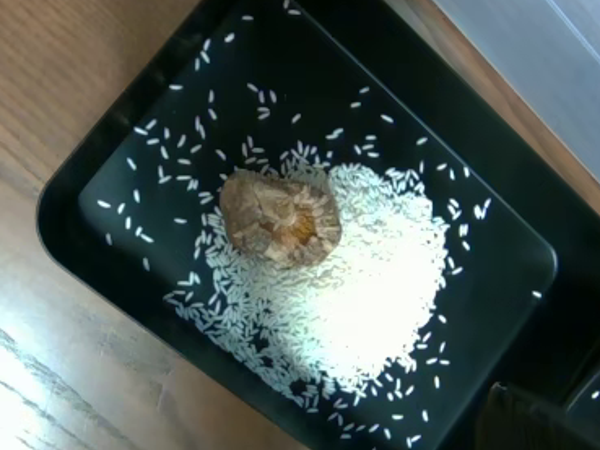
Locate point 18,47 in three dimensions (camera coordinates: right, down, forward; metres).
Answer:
(-0.135, -0.085, 0.238)

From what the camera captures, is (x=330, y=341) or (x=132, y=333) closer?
(x=132, y=333)

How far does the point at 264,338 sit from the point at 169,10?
0.18 metres

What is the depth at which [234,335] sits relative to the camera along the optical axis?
276 millimetres

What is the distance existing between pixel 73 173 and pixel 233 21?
4.43 inches

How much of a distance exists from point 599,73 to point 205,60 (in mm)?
193

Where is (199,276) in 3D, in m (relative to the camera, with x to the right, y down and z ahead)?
(-0.052, 0.027, 0.268)

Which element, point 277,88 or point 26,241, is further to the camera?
point 277,88

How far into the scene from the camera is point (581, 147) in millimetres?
338

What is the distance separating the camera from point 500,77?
328 mm

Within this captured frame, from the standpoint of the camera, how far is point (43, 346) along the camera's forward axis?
24.6 cm

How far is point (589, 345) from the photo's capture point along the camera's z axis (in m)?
0.32

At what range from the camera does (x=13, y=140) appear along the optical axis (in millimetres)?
238

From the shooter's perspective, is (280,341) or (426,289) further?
(426,289)

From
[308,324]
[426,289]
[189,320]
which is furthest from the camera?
[426,289]

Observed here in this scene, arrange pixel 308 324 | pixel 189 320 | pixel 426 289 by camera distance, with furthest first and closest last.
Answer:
pixel 426 289
pixel 308 324
pixel 189 320

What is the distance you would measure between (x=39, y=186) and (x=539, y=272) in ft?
0.96

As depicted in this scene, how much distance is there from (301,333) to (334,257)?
0.04m

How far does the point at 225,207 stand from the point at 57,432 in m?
0.14

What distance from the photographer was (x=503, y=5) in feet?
0.91

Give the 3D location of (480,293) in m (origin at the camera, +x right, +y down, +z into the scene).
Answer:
(0.105, 0.041, 0.328)

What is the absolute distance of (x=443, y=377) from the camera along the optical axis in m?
0.32

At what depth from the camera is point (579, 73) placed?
0.936 ft
